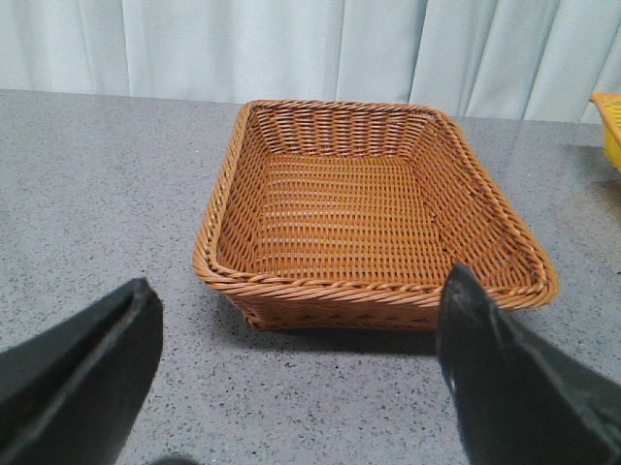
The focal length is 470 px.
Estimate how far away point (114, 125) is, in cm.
64.2
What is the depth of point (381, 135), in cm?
57.4
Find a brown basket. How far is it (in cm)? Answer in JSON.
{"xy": [369, 291], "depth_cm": 29.0}
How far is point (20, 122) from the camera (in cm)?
62.9
